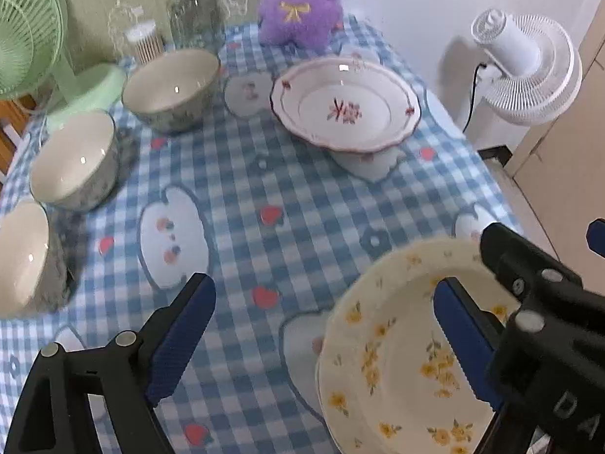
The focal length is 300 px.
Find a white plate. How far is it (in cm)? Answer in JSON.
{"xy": [345, 104], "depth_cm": 36.8}
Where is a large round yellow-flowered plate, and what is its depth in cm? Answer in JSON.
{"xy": [402, 410], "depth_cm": 18.0}
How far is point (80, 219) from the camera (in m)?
0.268
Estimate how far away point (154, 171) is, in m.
0.309
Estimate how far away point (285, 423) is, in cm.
18.6
